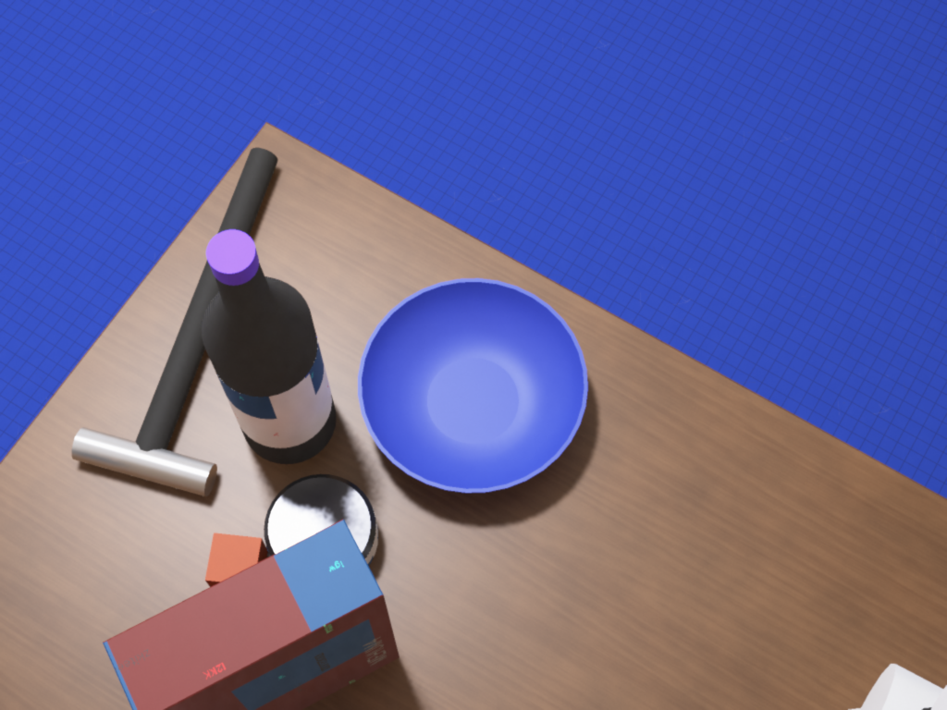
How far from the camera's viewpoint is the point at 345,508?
1.12 meters

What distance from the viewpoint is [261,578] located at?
0.92 meters

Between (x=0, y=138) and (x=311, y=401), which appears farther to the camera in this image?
(x=0, y=138)

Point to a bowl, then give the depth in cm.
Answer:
(473, 385), 118.7 cm

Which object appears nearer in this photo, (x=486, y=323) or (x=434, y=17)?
(x=486, y=323)

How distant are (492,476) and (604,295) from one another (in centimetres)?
111.7

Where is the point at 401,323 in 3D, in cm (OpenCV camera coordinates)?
(-5.7, -2.6, 118.0)

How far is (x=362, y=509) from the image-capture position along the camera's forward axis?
1.12 meters

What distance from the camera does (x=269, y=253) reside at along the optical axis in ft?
4.06

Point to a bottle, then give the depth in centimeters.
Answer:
(266,355), 98.2 centimeters

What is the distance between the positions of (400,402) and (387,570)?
13.5 centimetres

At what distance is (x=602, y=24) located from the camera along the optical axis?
241.4 cm

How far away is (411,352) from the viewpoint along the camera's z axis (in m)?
1.19

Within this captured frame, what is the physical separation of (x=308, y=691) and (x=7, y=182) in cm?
148.4

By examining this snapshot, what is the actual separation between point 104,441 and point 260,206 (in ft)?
0.79

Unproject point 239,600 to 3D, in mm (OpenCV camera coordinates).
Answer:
(-146, 153, 919)

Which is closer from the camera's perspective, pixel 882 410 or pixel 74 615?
pixel 74 615

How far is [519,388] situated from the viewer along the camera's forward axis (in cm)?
118.6

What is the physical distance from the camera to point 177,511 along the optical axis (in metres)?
1.15
